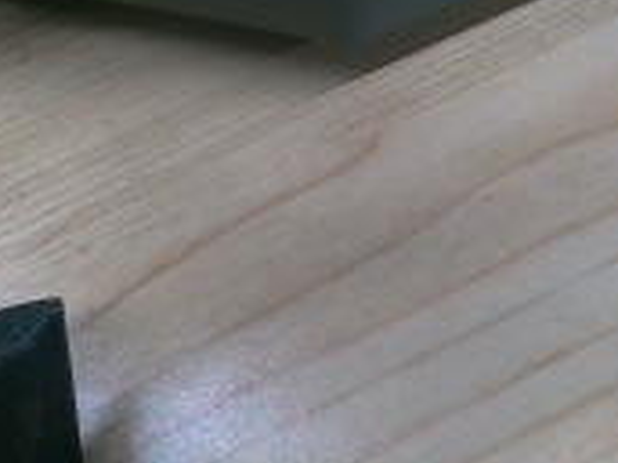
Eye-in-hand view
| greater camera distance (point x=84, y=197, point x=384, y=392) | Point x=84, y=197. |
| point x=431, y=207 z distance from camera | 161 mm. |
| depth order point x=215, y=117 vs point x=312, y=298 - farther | Point x=215, y=117. |
